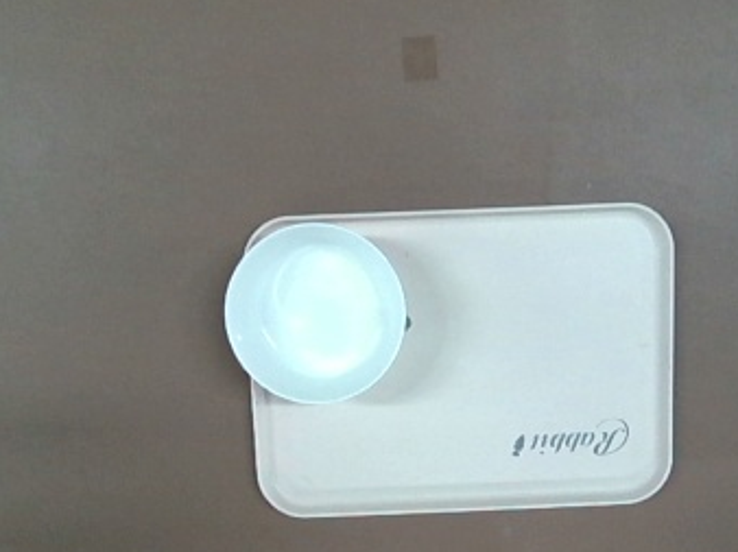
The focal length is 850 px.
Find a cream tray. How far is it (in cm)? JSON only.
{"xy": [557, 369], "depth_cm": 61.8}
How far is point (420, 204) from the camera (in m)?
0.601
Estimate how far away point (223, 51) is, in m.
0.584
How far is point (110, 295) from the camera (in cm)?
60.9
